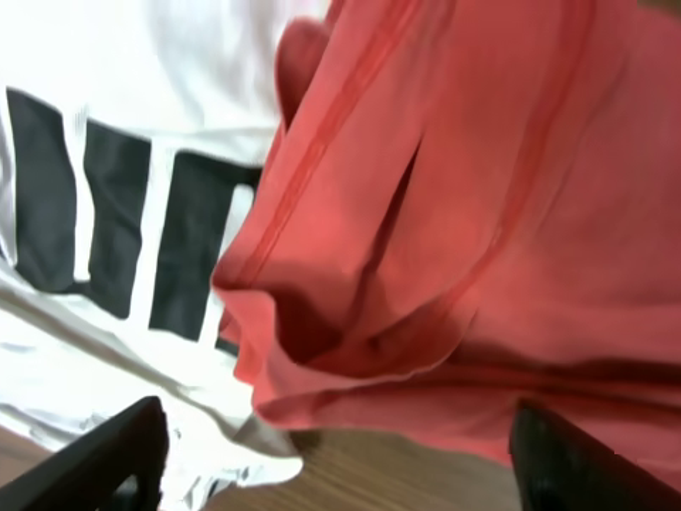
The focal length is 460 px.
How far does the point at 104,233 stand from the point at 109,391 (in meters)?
0.09

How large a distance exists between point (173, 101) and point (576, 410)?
0.598 feet

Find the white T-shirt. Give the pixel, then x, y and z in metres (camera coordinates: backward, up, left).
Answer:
(60, 186), at (-0.163, 0.024, 0.100)

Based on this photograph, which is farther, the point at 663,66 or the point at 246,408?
the point at 246,408

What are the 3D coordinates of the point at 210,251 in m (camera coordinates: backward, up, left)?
(-0.175, 0.001, 0.049)

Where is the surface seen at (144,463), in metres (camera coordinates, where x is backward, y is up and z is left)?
(-0.085, -0.038, 0.036)

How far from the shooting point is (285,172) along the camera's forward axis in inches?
5.76

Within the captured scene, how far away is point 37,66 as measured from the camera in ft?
0.47

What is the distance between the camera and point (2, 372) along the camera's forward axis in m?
0.22

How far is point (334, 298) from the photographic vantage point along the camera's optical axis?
167mm

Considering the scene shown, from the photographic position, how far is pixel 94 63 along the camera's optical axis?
0.14 metres

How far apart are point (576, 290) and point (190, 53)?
5.92 inches

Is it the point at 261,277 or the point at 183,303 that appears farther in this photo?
the point at 183,303

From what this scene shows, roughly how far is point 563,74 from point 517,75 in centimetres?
1.4

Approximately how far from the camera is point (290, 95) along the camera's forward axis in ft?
0.47

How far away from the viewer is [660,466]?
0.18 metres

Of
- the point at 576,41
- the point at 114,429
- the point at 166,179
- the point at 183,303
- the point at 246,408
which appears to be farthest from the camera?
the point at 246,408

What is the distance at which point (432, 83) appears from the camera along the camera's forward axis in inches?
5.38
